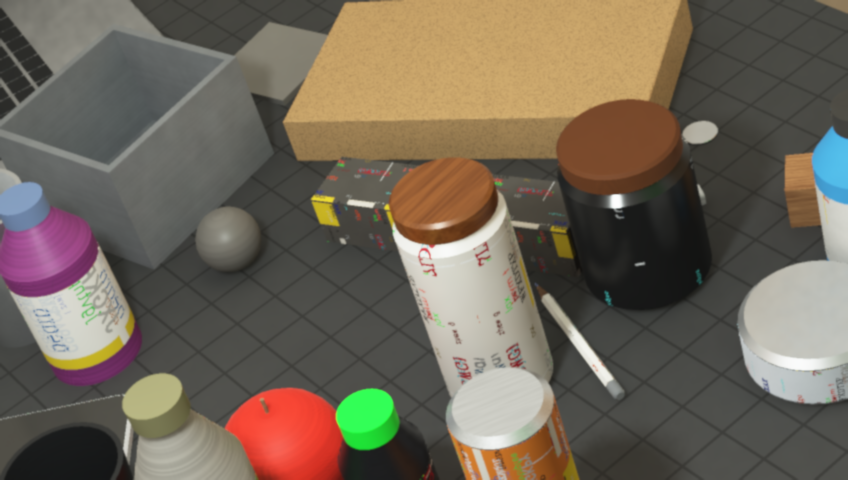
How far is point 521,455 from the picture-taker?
890mm

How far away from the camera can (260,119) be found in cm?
131.1

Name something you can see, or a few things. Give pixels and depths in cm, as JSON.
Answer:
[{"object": "pencil", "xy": [581, 345], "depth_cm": 110.0}, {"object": "ball", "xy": [228, 239], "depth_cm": 121.4}]

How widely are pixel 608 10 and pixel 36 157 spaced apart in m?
0.40

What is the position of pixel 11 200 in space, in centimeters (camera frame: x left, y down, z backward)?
(24.8, -2.4, -113.5)

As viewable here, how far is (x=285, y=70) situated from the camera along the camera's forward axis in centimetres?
139.6

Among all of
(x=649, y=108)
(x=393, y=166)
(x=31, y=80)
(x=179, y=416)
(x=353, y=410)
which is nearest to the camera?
(x=179, y=416)

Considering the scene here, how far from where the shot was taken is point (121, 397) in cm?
116.6

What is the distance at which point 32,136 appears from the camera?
131.0 centimetres

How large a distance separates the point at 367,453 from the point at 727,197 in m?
0.33

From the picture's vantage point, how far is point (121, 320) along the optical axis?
46.72 inches

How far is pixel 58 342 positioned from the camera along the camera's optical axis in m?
1.17

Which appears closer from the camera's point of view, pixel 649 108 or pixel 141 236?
pixel 649 108

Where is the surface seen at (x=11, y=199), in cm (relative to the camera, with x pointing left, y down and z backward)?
(24.8, -2.4, -113.6)

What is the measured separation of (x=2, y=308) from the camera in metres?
1.21

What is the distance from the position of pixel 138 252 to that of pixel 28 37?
12.87 inches

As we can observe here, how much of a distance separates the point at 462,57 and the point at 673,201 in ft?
0.91

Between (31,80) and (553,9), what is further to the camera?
(31,80)
